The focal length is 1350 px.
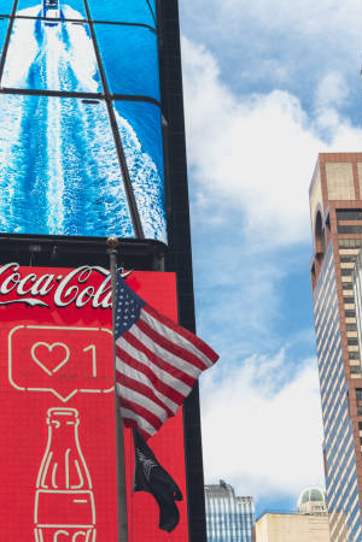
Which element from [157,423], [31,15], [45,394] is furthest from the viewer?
[31,15]

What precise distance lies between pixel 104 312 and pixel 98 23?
1831 centimetres

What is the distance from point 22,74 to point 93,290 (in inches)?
539

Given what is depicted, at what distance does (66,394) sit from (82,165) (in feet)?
43.3

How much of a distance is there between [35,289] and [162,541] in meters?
14.0

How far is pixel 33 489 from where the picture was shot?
62.3m

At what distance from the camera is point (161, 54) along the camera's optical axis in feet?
260

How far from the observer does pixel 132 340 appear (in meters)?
32.0

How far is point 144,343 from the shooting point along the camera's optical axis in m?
32.1

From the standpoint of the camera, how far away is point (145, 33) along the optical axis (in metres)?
76.7

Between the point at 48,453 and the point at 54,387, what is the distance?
340 centimetres

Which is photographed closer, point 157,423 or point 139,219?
point 157,423

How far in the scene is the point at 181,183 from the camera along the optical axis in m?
76.1

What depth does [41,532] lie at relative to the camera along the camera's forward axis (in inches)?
2420

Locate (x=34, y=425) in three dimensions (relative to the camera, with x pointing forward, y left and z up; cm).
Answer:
(6385, 693, -733)

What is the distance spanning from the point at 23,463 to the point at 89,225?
13.6 m

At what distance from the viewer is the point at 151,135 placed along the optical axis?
73.2 metres

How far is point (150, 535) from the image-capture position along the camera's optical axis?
6256cm

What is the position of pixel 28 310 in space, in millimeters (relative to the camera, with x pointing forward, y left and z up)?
(66721, 7527, -1933)

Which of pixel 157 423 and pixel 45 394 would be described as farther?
pixel 45 394

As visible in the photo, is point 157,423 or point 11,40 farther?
point 11,40

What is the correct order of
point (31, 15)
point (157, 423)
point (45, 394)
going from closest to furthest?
point (157, 423), point (45, 394), point (31, 15)

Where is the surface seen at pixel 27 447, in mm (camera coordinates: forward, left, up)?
(63289, 7213, -8286)
